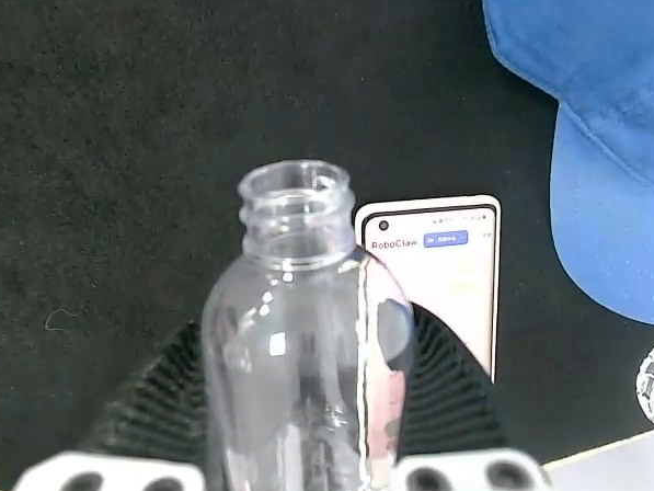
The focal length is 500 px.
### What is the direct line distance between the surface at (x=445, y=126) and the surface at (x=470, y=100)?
1.7 centimeters.

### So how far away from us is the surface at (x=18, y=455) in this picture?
23.3 centimeters.

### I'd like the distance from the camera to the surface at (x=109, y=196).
21.7 centimeters.

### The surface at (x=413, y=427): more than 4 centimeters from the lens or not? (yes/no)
Yes.

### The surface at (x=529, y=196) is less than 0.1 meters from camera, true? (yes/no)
No.

